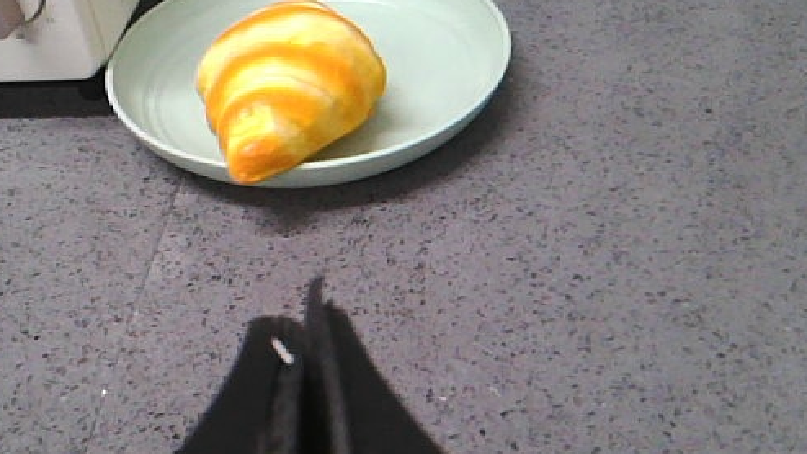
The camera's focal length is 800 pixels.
- Along the line the hand is pointing, how far ahead of the fingertips does the bread at x=291, y=89 lie in metres?
- Around 0.205 meters
